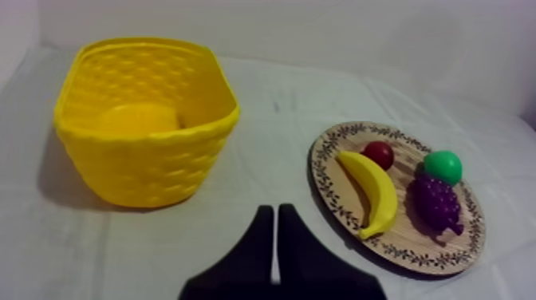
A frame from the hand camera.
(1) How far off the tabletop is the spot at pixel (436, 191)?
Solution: Its height is 0.049 m.
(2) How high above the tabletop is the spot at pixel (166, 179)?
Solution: It's 0.055 m up.
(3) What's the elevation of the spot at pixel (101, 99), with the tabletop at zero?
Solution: It's 0.029 m up.
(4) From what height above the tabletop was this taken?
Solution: It's 0.278 m up.
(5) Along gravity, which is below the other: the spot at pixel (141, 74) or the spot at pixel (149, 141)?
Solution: The spot at pixel (141, 74) is lower.
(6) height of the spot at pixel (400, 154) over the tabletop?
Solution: It's 0.000 m up.
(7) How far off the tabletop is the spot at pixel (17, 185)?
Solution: It's 0.000 m up.
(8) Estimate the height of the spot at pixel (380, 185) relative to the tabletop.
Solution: It's 0.037 m up.
